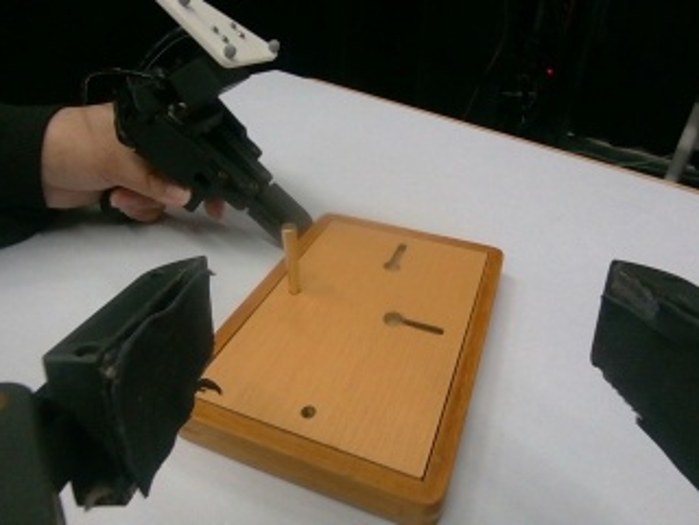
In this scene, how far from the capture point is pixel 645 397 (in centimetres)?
8.0

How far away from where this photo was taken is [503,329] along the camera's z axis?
26.2 centimetres

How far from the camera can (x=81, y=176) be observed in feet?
0.99

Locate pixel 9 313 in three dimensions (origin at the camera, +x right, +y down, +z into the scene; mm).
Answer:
(-195, 30, 274)

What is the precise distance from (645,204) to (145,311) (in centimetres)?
41.4

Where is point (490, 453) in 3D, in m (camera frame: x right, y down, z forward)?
(0.060, 0.081, 0.200)

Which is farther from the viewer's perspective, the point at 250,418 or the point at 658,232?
the point at 658,232

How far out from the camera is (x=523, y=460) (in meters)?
0.20

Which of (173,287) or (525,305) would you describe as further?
(525,305)

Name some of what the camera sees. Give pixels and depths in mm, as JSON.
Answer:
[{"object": "thin wooden peg", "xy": [291, 261], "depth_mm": 256}, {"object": "board", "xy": [363, 351], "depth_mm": 221}]

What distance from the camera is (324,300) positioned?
0.820 ft

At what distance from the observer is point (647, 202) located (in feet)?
1.26

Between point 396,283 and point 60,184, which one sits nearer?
point 396,283

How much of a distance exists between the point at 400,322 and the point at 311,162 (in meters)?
0.25

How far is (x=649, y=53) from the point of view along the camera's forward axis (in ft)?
4.92

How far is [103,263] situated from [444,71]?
5.709 ft

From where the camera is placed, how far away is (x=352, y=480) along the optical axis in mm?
172
